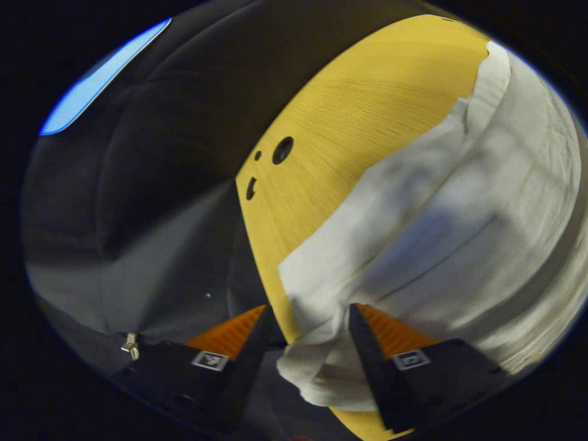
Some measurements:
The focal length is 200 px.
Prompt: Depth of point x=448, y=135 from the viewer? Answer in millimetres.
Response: 103

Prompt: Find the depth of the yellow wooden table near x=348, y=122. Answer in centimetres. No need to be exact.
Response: 20

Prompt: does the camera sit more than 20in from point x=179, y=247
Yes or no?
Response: No

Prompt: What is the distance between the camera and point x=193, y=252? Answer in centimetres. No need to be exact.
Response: 40

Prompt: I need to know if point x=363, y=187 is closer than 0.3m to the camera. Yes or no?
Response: Yes

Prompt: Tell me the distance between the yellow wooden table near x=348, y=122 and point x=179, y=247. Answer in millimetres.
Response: 419

